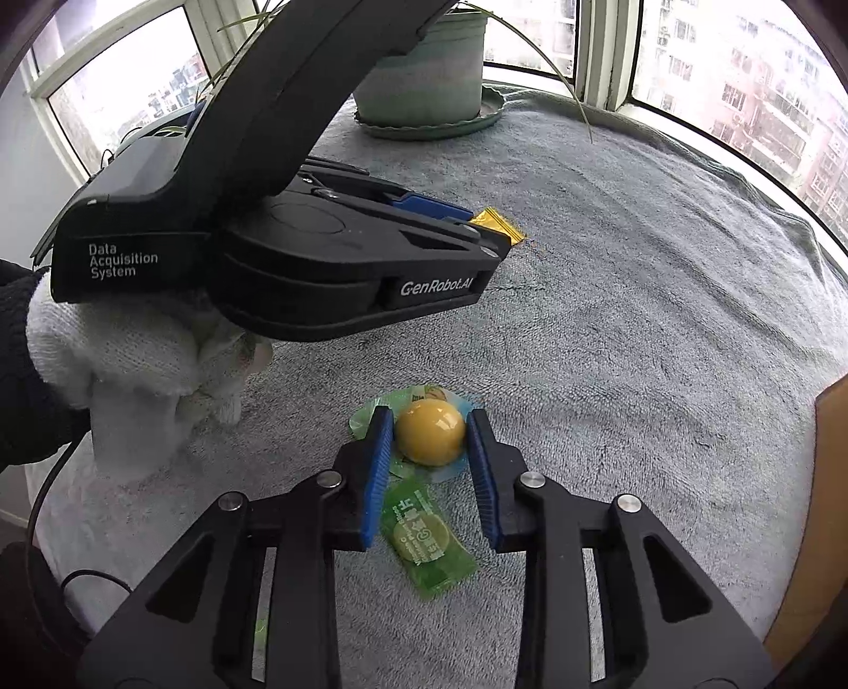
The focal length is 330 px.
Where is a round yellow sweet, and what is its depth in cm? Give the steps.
Pixel: (431, 426)
Endpoints: (430, 398), (430, 466)
Size in the image = 466 − 398 = 68 px
Actual size ≈ 2.5 cm
Distance = focal length × actual size / size in the image = 330 × 2.5 / 68 = 12.1 cm
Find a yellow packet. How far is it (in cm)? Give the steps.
Pixel: (490, 219)
Endpoints: (479, 213), (525, 238)
Size in the image = √((525 − 479)² + (238 − 213)²) = 52 px
Actual size ≈ 2.9 cm
Distance = focal length × actual size / size in the image = 330 × 2.9 / 52 = 18.4 cm
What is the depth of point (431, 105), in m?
0.227
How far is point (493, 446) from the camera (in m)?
0.095
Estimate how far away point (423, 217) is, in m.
0.105
